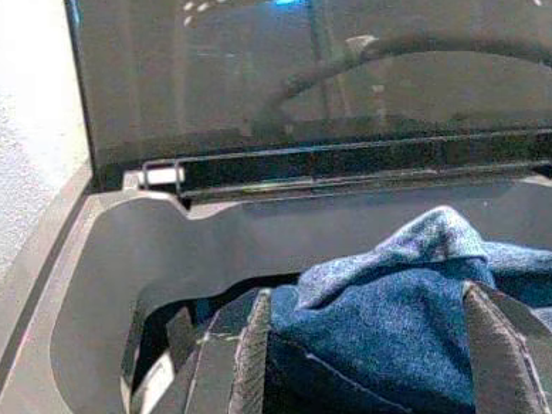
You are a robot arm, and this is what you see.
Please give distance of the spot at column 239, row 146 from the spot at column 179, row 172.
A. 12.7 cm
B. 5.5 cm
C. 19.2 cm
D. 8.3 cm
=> B.
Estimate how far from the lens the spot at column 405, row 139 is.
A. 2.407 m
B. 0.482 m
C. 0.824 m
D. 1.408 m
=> B.
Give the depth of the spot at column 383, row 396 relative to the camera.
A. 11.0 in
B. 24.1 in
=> A.
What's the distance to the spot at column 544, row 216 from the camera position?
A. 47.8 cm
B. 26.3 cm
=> A.
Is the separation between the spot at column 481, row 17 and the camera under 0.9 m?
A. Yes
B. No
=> A.
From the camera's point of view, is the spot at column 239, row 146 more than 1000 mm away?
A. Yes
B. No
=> B.
